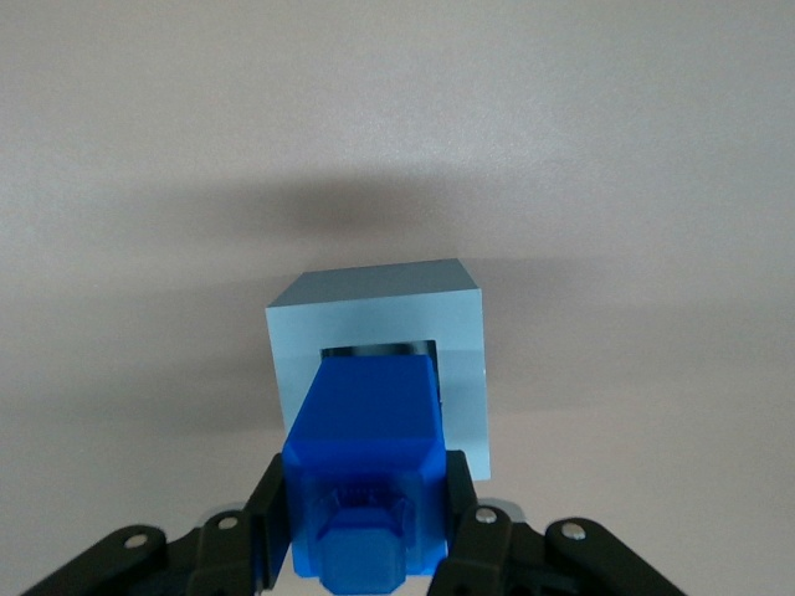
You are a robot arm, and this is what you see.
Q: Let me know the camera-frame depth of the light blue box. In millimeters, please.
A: about 198 mm
